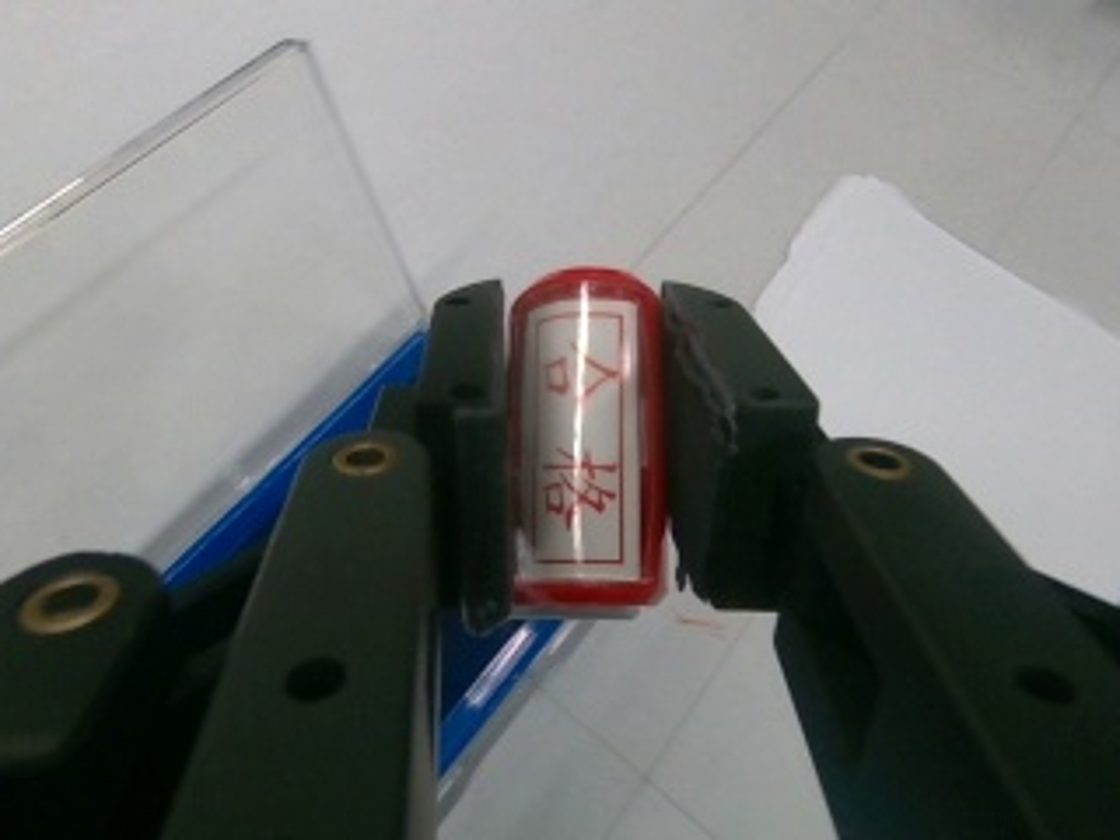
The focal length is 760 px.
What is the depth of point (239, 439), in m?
0.216
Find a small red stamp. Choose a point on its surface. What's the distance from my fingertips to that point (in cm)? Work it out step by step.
Where the fingertips would meet: at (562, 387), depth ≈ 10.8 cm
Small red stamp: at (586, 460), depth ≈ 10.2 cm
Ahead = object depth - fingertip depth = 10.2 - 10.8 = -0.6 cm
Right of the fingertips ≈ 0.3 cm
Down from the fingertips ≈ 1.0 cm
Distance = √(ahead² + right² + down²) = √((-0.6)² + 0.3² + 1.0²) = 1.2 cm
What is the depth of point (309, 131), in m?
0.266
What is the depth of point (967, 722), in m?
0.050
